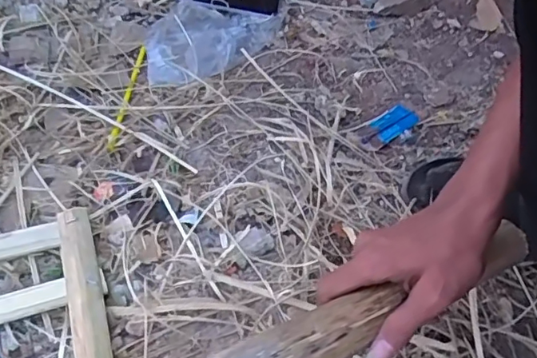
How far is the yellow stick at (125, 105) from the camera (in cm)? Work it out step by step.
Edges: (145, 48), (108, 151)
Actual size: about 13.7 cm
Size in the image = sqrt((145 - 108)^2 + (151 - 48)^2) = 109 px
Focal length: about 520 px
Depth = focal length * actual size / size in the image = 520 * 13.7 / 109 = 65.4 cm
